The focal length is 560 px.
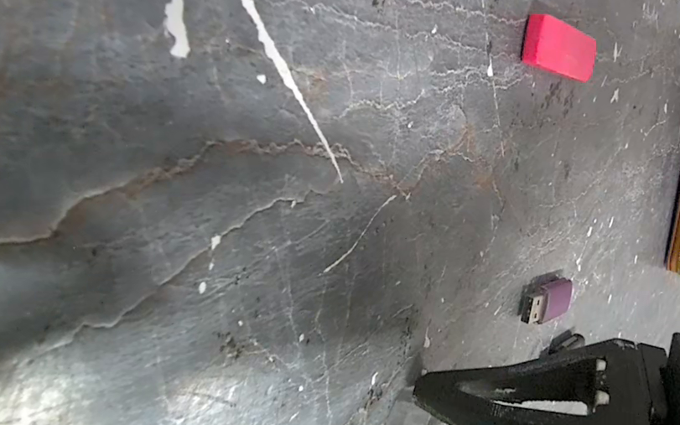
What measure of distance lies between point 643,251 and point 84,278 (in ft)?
1.350

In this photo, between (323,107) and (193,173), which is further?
(323,107)

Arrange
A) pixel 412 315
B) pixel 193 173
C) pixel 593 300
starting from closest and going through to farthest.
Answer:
pixel 193 173 → pixel 412 315 → pixel 593 300

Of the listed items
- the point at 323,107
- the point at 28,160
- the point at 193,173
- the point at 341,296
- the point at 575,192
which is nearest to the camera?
the point at 28,160

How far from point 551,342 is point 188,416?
224 millimetres

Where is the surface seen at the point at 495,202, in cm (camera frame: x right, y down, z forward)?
(6.2, -0.4, 21.7)

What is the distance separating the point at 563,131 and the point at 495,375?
11.5 cm

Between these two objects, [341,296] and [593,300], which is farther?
[593,300]

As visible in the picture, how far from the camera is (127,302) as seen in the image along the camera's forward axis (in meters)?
0.117

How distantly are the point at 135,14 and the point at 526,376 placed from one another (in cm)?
16.1

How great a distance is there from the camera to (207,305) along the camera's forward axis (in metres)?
0.131

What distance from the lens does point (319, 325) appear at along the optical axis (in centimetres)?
15.9

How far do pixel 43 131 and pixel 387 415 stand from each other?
14.0cm

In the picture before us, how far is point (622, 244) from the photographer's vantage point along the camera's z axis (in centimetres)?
36.3

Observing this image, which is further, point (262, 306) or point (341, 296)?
point (341, 296)

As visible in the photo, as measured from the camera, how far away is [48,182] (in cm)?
10.1

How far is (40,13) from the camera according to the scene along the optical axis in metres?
0.094

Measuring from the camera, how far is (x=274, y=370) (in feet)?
0.495

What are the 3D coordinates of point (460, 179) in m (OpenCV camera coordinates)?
(0.043, -0.011, 0.194)

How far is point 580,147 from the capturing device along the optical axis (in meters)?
0.268

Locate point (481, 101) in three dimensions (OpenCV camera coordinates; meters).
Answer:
(0.050, -0.037, 0.192)

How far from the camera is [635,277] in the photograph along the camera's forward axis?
1.335 feet

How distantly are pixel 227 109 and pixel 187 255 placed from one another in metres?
0.030
